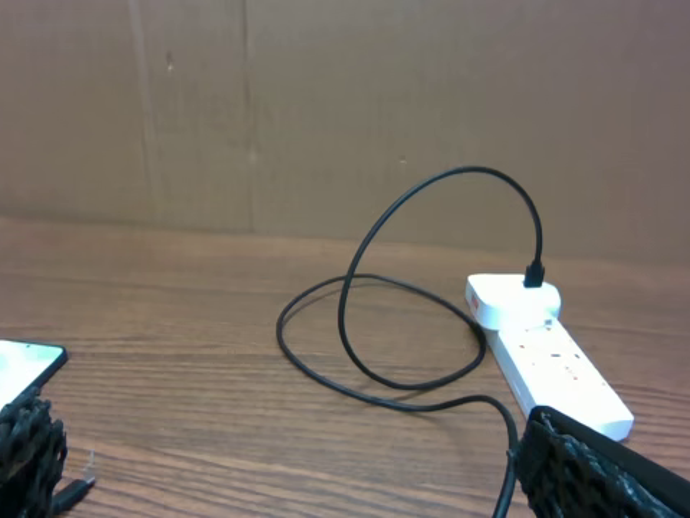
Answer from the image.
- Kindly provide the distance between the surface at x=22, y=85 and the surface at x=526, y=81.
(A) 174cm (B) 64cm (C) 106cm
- (B)
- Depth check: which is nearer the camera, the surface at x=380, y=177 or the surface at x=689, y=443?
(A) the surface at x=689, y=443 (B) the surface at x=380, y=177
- (A)
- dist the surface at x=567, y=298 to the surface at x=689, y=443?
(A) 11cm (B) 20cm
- (B)
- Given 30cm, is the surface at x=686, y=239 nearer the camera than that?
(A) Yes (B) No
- (B)
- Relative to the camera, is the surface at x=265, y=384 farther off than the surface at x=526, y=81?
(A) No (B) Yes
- (A)
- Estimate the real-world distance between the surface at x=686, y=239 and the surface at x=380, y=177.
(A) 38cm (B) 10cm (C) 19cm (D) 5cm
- (A)
